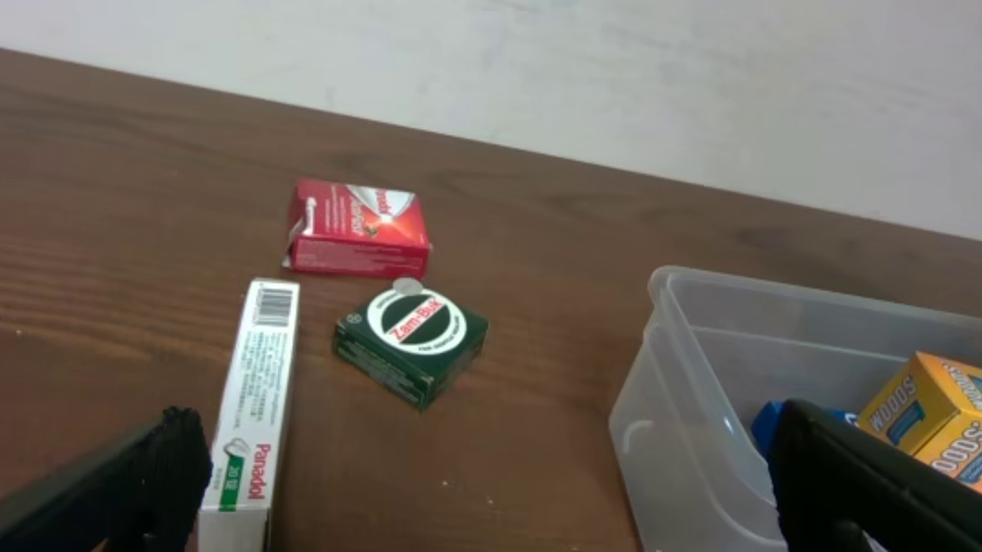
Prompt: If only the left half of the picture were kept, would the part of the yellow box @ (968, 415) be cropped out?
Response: yes

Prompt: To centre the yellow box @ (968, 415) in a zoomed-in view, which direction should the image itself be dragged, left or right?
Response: left

